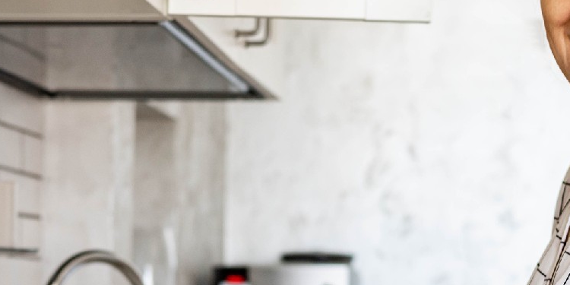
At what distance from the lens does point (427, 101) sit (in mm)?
3246

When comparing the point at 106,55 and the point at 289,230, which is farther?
the point at 289,230

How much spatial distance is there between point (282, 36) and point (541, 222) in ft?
3.00

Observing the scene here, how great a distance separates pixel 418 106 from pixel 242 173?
0.56 metres

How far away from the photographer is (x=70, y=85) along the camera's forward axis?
80.5 inches

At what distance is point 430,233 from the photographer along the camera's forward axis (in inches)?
126

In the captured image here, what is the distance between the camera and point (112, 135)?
2.19m

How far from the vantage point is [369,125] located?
10.7ft

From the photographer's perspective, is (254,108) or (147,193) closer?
(147,193)

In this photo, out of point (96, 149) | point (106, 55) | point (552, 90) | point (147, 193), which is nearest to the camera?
point (106, 55)

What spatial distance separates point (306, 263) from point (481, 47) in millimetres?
823

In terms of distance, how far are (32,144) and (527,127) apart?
1.62 m

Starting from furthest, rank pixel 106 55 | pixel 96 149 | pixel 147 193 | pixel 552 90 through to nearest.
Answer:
pixel 552 90 > pixel 147 193 > pixel 96 149 > pixel 106 55

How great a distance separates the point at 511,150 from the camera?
3196 millimetres

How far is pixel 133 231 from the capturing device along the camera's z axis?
103 inches

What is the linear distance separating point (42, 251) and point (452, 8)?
5.25ft

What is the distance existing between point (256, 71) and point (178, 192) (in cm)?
88

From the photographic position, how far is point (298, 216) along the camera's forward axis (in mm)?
3269

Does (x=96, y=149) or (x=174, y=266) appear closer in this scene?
(x=96, y=149)

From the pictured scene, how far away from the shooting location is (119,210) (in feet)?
7.42

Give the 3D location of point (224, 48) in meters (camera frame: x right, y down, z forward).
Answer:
(-0.09, -0.14, 1.66)

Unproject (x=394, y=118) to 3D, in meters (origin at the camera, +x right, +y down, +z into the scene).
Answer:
(0.32, -0.07, 3.25)

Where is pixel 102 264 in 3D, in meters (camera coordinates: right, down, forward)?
(-0.38, 0.25, 2.29)
